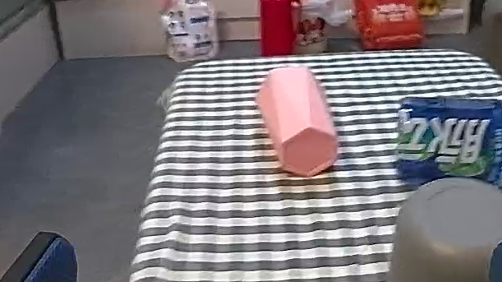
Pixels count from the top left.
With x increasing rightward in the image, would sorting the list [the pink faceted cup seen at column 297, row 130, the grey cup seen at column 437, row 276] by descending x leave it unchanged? No.
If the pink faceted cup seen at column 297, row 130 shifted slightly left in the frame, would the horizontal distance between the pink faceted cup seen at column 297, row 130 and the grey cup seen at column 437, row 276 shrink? No.
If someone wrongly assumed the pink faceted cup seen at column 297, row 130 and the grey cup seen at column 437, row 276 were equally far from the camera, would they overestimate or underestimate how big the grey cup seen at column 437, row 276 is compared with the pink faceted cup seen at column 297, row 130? Overestimate.
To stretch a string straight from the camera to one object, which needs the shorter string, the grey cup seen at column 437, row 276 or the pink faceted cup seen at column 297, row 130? The grey cup.
